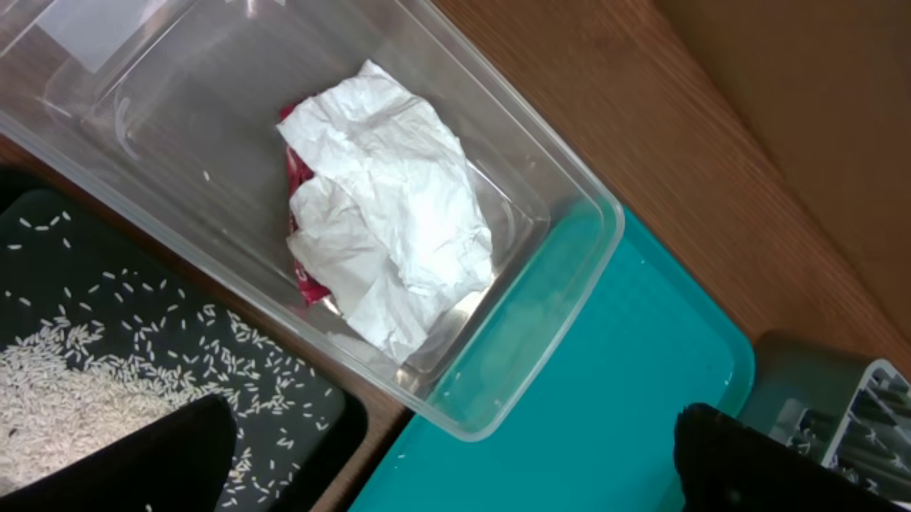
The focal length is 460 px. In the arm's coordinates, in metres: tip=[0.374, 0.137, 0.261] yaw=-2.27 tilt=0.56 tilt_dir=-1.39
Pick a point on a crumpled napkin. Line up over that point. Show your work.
Crumpled napkin: pixel (392, 212)
Going straight down, the gripper lands at: (329, 296)
Error right in the image: about 0.038 m
Error up in the image: about 0.054 m
Image right, in the arm's axes = (cos(yaw), sin(yaw)) = (cos(-2.27), sin(-2.27)) = (-0.644, -0.765)
Image up, in the arm's axes = (-sin(yaw), cos(yaw)) = (0.765, -0.644)
Move = error right * image right + error up * image up = 0.038 * (-0.644, -0.765) + 0.054 * (0.765, -0.644) = (0.017, -0.064) m
Goal = tip + move = (0.374, 0.137) + (0.017, -0.064) = (0.391, 0.073) m
Length of the move = sqrt(0.017^2 + (-0.064)^2) = 0.066 m
Lined up before the move (within 0.02 m)? 0.066 >= 0.02, so no
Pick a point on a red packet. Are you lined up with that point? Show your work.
Red packet: pixel (299, 171)
Going straight down, the gripper lands at: (329, 296)
Error right in the image: about -0.019 m
Error up in the image: about 0.079 m
Image right, in the arm's axes = (cos(yaw), sin(yaw)) = (cos(-2.27), sin(-2.27)) = (-0.644, -0.765)
Image up, in the arm's axes = (-sin(yaw), cos(yaw)) = (0.765, -0.644)
Move = error right * image right + error up * image up = -0.019 * (-0.644, -0.765) + 0.079 * (0.765, -0.644) = (0.073, -0.036) m
Goal = tip + move = (0.374, 0.137) + (0.073, -0.036) = (0.447, 0.101) m
Length of the move = sqrt(0.073^2 + (-0.036)^2) = 0.081 m
Lined up (within 0.02 m)? 0.081 >= 0.02, so no
